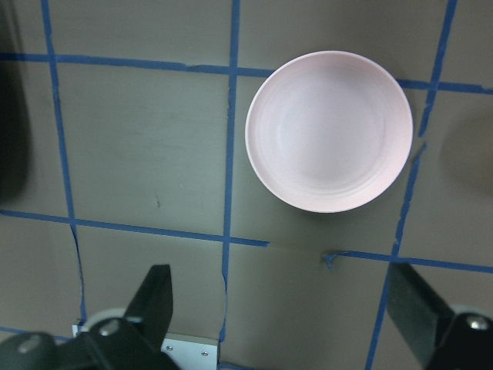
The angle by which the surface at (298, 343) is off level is 0 degrees.
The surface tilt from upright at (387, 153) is 50 degrees.
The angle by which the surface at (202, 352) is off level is 1 degree.
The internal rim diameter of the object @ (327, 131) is 18.6cm.
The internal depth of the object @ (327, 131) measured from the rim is 2.3cm.
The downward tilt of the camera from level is 69 degrees.
